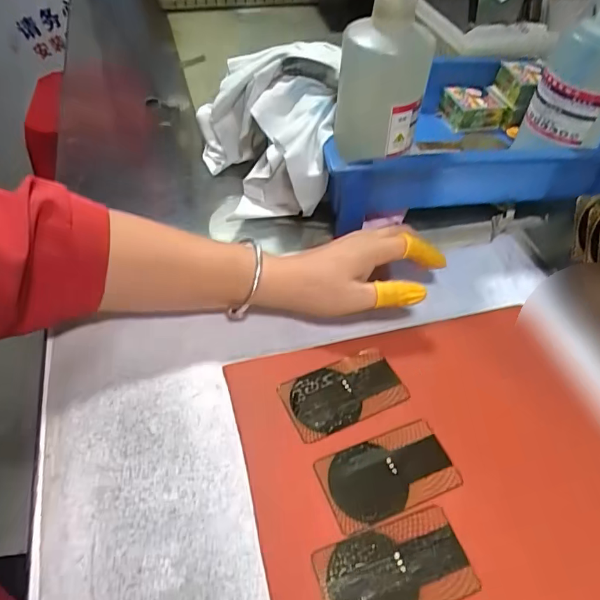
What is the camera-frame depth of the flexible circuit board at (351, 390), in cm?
34.1
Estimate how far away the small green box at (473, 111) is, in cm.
53.9
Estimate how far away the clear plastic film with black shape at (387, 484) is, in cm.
30.5
